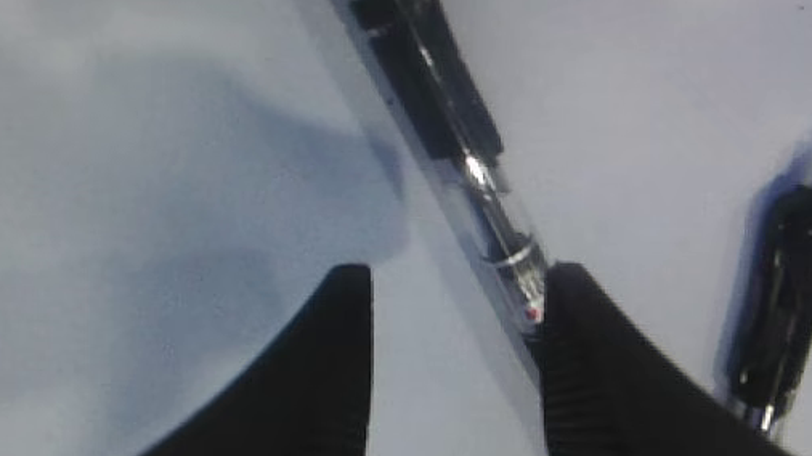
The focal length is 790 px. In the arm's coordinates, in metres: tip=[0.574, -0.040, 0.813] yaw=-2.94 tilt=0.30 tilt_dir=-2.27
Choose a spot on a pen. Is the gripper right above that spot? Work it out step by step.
Pen: at (799, 244)
Spot straight below the gripper: (413, 240)
Offset right in the image ≈ 0.084 m
Offset up in the image ≈ -0.005 m
Image right, in the arm's axes = (cos(yaw), sin(yaw)) = (cos(-2.94), sin(-2.94)) = (-0.980, -0.200)
Image up, in the arm's axes = (-sin(yaw), cos(yaw)) = (0.200, -0.980)
Move = offset right × image right + offset up × image up = 0.084 × (-0.980, -0.200) + (-0.005) × (0.200, -0.980) = (-0.083, -0.012) m
New position = tip + move = (0.574, -0.040) + (-0.083, -0.012) = (0.491, -0.052) m
Distance to move = √((-0.083)² + (-0.012)²) = 0.084 m
Lined up (within 0.02 m)? 0.084 ≥ 0.02, so no
